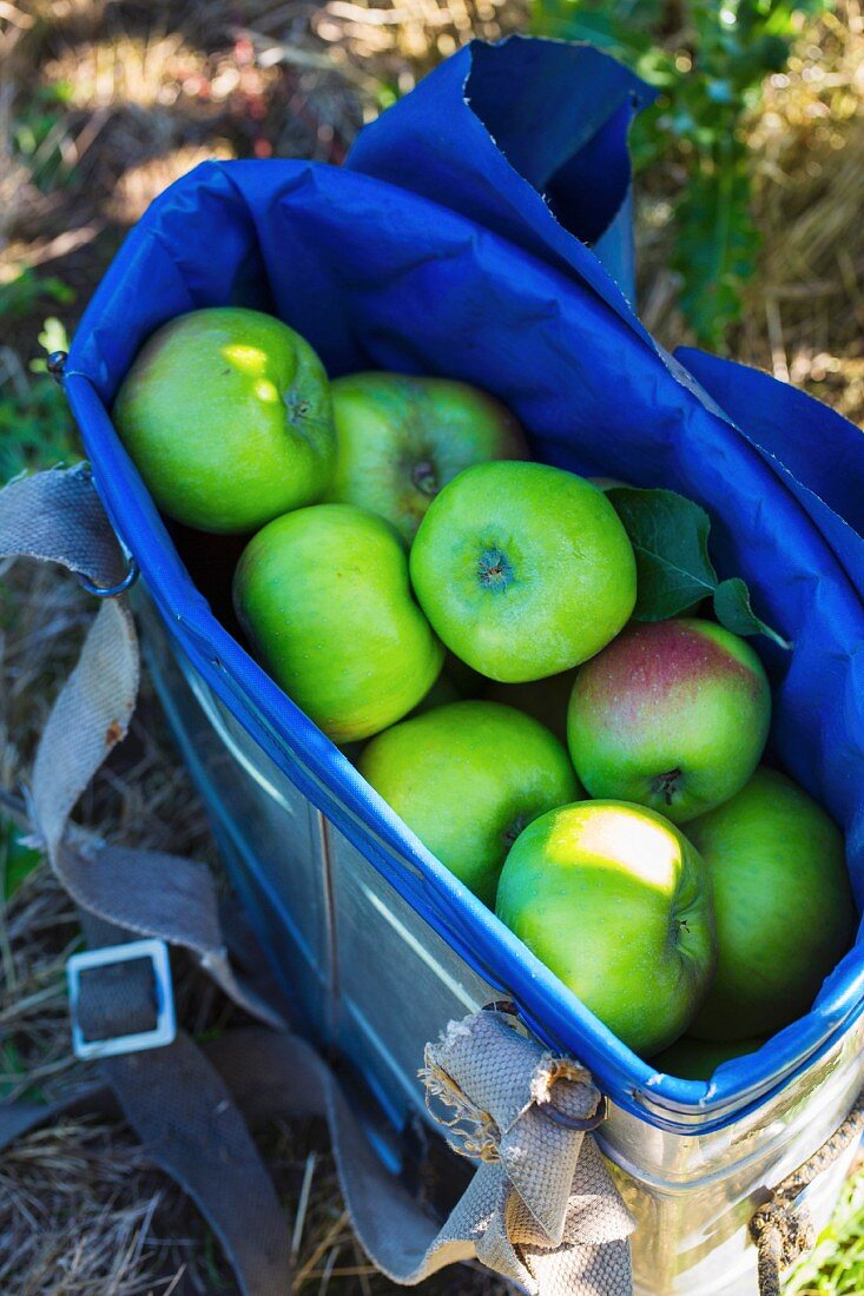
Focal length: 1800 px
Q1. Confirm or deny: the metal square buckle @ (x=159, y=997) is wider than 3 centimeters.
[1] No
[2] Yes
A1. [2] Yes

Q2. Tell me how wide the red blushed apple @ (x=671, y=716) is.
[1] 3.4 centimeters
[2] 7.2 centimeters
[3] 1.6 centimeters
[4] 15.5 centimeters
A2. [2] 7.2 centimeters

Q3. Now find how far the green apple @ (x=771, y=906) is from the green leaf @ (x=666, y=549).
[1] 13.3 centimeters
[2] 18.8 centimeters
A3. [1] 13.3 centimeters

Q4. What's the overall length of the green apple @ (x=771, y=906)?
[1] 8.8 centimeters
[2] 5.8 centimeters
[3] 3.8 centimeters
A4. [1] 8.8 centimeters

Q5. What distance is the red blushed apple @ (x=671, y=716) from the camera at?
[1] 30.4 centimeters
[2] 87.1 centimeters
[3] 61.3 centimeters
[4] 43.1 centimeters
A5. [3] 61.3 centimeters

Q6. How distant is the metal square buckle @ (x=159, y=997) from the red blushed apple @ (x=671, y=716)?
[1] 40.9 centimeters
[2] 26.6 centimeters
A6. [2] 26.6 centimeters

